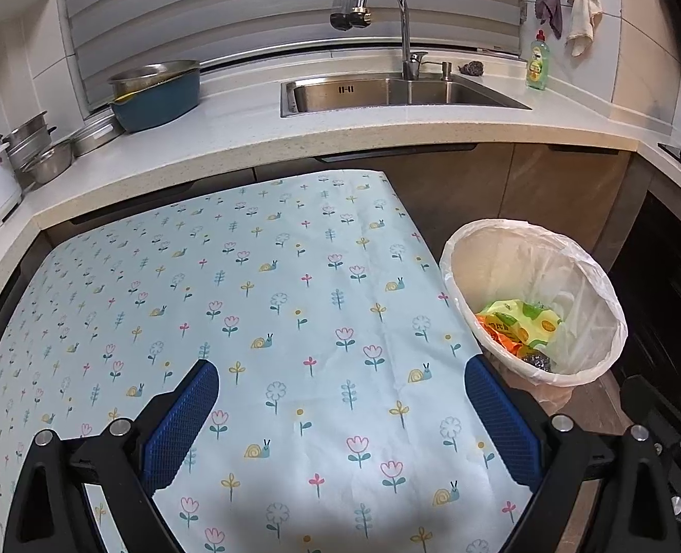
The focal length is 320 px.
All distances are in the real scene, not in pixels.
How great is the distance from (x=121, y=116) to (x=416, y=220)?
0.79m

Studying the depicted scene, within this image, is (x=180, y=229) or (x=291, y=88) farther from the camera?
(x=291, y=88)

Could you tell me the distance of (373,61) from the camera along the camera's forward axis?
0.84 m

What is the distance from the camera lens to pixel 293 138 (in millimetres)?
453

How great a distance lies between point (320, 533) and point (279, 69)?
1059 millimetres

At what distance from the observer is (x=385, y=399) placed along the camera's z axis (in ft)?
0.73

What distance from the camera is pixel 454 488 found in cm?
16.8

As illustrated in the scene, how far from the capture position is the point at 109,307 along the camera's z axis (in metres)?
0.31

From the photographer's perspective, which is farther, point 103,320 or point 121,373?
point 103,320

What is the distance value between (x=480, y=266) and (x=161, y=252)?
450 mm

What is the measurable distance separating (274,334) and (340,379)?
2.92 inches

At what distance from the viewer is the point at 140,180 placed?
43.9 centimetres

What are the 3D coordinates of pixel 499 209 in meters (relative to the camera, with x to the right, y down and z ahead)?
(0.361, -0.150, 0.643)

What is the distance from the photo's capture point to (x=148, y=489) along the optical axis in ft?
0.18

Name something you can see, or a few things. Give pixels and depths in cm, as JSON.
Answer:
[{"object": "floral tablecloth", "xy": [235, 305], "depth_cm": 30.3}]

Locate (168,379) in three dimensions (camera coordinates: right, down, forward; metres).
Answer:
(-0.155, 0.094, 0.245)

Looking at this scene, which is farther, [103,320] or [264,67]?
[264,67]

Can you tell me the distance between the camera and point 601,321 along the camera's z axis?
11.73 inches
